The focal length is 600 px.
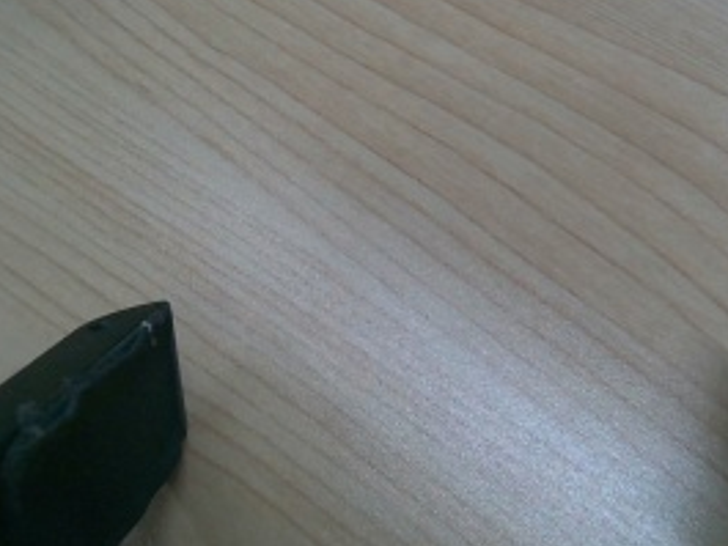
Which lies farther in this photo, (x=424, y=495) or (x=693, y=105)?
(x=693, y=105)

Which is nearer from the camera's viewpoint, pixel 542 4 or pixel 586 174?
pixel 586 174

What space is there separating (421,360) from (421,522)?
0.026 meters

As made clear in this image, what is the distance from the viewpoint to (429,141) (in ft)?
0.405

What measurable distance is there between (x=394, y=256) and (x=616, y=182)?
1.85 inches

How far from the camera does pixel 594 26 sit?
135mm

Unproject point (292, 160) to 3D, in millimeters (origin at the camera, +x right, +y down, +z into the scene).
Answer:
(-14, -23, 124)

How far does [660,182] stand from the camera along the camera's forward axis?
4.49 inches

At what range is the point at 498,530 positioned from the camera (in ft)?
0.289

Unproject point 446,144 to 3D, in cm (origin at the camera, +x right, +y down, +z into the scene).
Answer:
(1.7, -2.7, 12.3)

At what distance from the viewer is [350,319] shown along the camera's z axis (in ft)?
0.350

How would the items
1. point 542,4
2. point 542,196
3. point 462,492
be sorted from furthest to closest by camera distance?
point 542,4 → point 542,196 → point 462,492

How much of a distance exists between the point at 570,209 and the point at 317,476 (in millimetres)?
67

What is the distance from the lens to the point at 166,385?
0.261 feet

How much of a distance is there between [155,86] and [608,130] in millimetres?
99

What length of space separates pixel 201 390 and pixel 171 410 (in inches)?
0.79

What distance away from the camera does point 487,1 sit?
0.142 metres

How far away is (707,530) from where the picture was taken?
0.278 feet

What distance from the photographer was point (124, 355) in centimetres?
7.1

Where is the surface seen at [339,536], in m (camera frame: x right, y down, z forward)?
(-0.004, 0.040, 0.090)

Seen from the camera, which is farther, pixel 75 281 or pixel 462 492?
pixel 75 281

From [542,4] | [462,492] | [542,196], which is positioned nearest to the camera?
[462,492]

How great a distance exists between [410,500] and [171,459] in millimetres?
37
